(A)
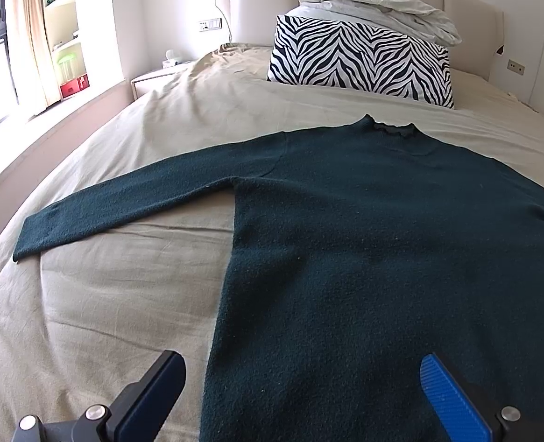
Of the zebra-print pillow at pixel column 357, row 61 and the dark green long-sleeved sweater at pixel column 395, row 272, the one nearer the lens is the dark green long-sleeved sweater.
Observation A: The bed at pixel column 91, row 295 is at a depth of 255 mm.
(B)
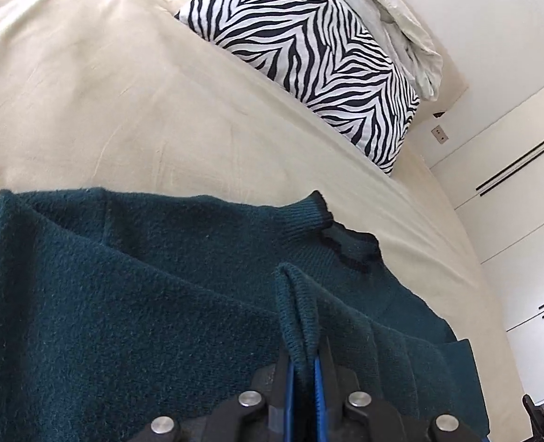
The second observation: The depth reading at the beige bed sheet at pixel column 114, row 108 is 193 mm.
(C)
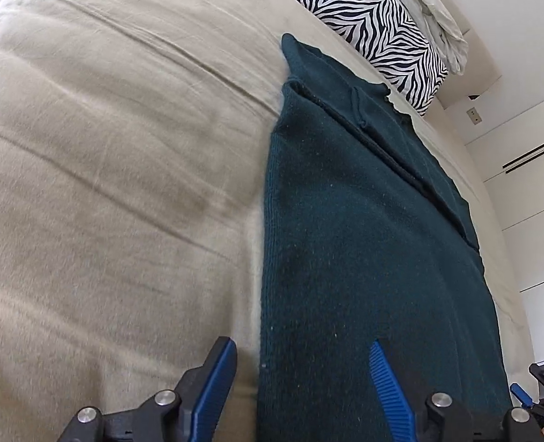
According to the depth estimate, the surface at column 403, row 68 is 776 mm from the camera.
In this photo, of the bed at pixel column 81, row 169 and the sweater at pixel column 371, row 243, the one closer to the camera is the bed.
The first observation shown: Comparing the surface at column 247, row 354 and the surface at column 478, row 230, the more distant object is the surface at column 478, row 230.
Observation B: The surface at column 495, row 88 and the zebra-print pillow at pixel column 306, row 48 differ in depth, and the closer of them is the zebra-print pillow at pixel column 306, row 48.
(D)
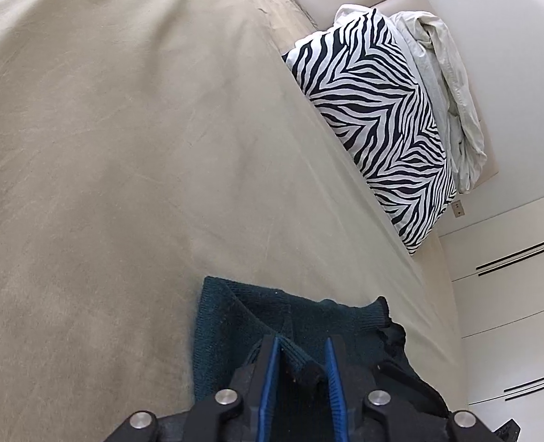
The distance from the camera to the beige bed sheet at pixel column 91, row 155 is 135 mm.
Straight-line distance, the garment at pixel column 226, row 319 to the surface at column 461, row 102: 886 mm.
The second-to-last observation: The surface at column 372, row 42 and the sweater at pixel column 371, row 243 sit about 816 mm from each other.
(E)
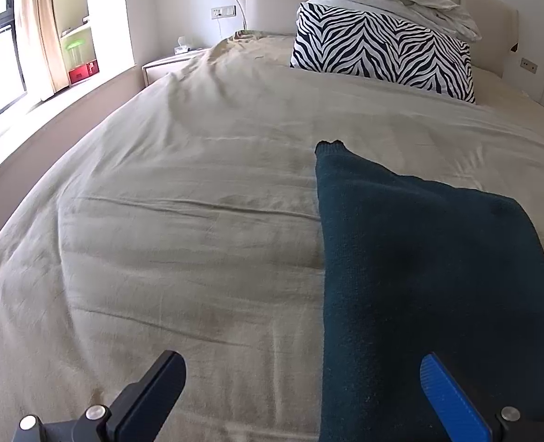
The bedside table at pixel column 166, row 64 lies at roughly 1619 mm from the camera.
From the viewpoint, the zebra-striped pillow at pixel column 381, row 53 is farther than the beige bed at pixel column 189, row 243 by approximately 478 mm.
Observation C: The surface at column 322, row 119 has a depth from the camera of 271 mm.
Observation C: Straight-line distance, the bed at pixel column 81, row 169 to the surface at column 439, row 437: 169 mm.
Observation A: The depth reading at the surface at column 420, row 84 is 754 mm.
